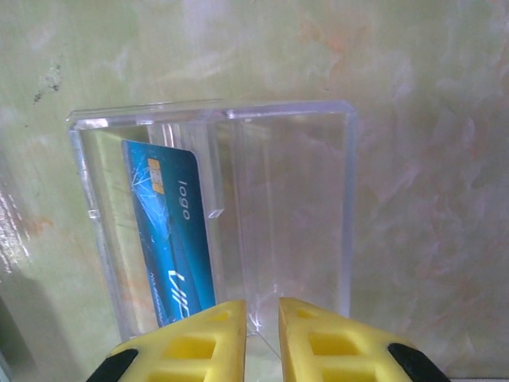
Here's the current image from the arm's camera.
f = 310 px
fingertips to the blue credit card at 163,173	0.051 meters
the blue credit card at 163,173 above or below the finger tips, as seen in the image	above
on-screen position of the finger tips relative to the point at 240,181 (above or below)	below
